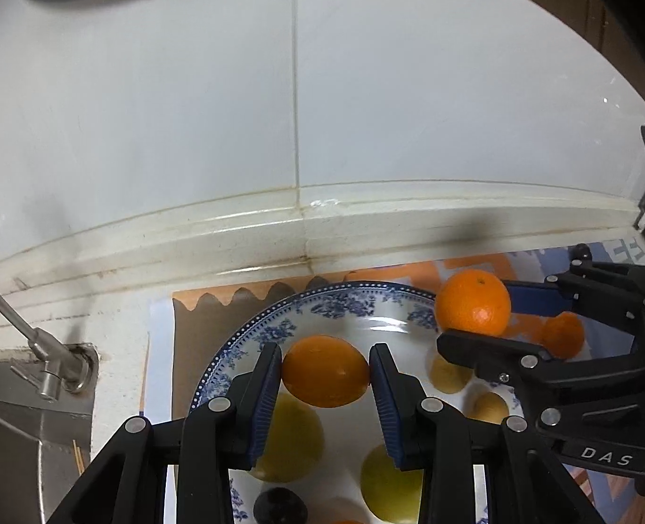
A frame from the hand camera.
### From where this photo was taken, how far away is the blue-and-white plate at pixel column 328, row 298? Answer in cm.
20.0 centimetres

### How far does the camera sit from the dark plum at pixel column 280, row 509? Answer in cm.
9.7 centimetres

### Between the orange at pixel column 325, row 371 and the white tiled wall at pixel column 295, row 122, how much farther out is the latter? Answer in cm.
6.7 centimetres

### Compare the depth of pixel column 440, row 321 and pixel column 448, row 151; which is closer to the camera?
pixel column 440, row 321

### When you look at this photo, can you tell me which of the two, pixel column 542, row 348 or pixel column 508, row 112, is positioned farther away from the camera that took it?
pixel column 508, row 112

